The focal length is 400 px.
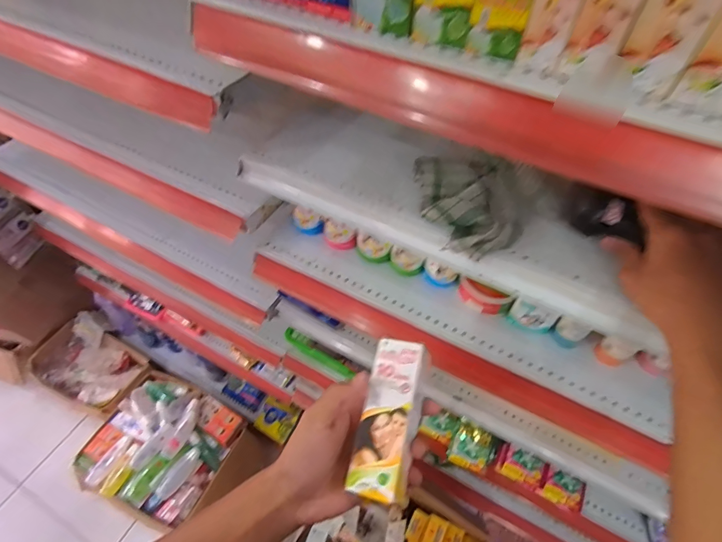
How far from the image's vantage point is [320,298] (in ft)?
2.03

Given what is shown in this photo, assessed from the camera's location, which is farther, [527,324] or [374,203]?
[527,324]

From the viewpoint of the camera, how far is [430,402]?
0.35 m

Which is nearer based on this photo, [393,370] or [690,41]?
[690,41]

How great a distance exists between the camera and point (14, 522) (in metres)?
1.33

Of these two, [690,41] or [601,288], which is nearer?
[690,41]

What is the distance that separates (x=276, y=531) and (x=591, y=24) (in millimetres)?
422

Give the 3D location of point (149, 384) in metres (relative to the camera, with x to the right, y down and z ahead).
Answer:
(-0.688, 0.370, 1.315)

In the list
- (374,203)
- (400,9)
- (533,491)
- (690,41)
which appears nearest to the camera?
(690,41)

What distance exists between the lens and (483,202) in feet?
1.36

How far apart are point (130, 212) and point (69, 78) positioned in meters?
0.51

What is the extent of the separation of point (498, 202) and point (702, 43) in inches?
7.47

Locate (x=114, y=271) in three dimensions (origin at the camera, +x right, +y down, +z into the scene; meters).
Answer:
(-0.893, 0.003, 1.468)

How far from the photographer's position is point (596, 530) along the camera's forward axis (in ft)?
2.31

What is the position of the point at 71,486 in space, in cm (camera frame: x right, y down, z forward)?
(-99.4, 73.9, 139.1)

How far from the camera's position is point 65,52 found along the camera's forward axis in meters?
0.91

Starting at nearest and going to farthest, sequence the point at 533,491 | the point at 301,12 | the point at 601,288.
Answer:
the point at 301,12, the point at 601,288, the point at 533,491

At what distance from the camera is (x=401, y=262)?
55.4cm

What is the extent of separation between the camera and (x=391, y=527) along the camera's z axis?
0.76 m

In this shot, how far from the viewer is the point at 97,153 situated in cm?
123.1

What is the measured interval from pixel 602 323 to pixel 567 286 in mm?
45

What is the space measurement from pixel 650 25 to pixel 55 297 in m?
1.85

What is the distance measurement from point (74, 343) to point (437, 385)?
4.895ft
